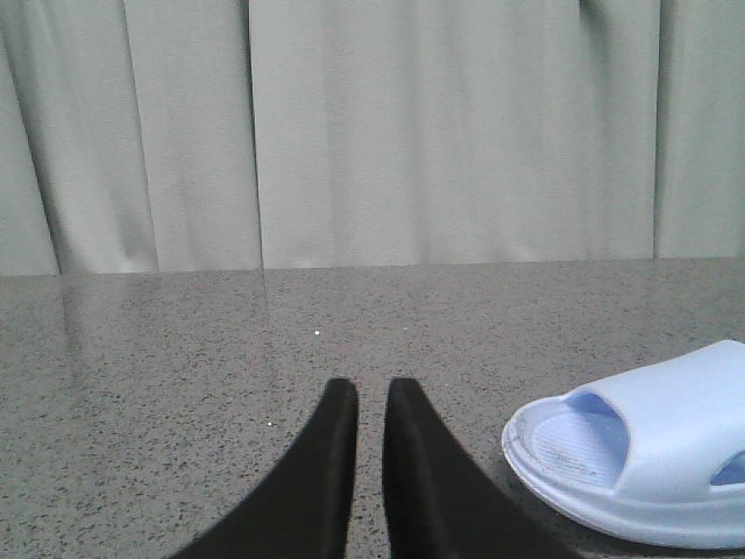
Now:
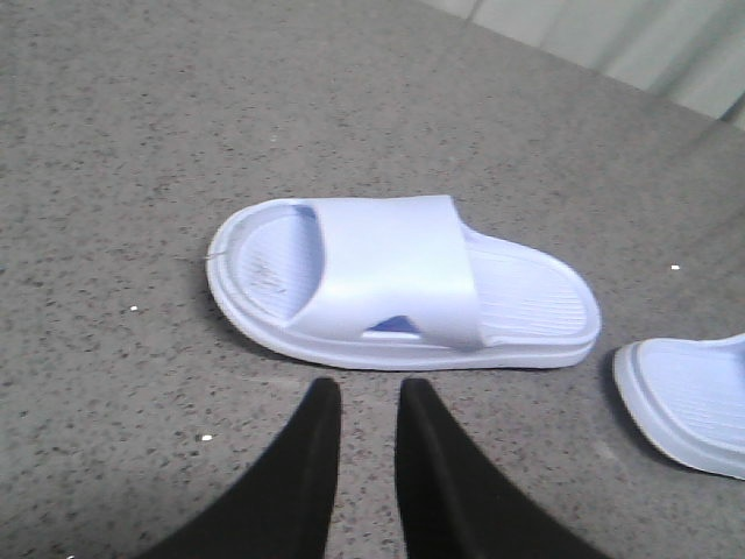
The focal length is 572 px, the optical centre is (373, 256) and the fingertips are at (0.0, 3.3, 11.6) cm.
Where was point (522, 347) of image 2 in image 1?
out of view
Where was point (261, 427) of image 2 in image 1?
out of view
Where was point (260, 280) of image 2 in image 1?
[563, 464]
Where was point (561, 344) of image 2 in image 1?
out of view
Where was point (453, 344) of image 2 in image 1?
out of view
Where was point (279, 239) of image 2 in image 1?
[564, 433]
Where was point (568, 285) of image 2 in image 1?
out of view
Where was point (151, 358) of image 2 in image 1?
out of view
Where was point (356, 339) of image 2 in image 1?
[706, 497]
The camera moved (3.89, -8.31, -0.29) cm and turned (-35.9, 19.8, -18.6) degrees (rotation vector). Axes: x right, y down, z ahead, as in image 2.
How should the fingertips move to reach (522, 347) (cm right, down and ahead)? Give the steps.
Same point in image 1: out of view, so can't triangulate
Estimated depth ≈ 30.8 cm
Right of the camera = (x − centre x) × depth / focal length = (522 − 373) × 30.8 / 572 = 8.0 cm
Down from the camera = (y − centre y) × depth / focal length = (347 − 256) × 30.8 / 572 = 4.9 cm
Offset = (right, down, depth) − fingertips = (8.0, 4.9, 30.8) − (0.0, 3.3, 11.6) = (8.0, 1.6, 19.2) cm
Would the fingertips close on that exact spot? no
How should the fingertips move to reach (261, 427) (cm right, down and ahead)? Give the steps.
Same point in image 1: out of view, so can't triangulate
Estimated depth ≈ 25.7 cm
Right of the camera = (x − centre x) × depth / focal length = (261 − 373) × 25.7 / 572 = -5.0 cm
Down from the camera = (y − centre y) × depth / focal length = (427 − 256) × 25.7 / 572 = 7.7 cm
Offset = (right, down, depth) − fingertips = (-5.0, 7.7, 25.7) − (0.0, 3.3, 11.6) = (-5.0, 4.4, 14.1) cm
Would the fingertips close on that exact spot? no
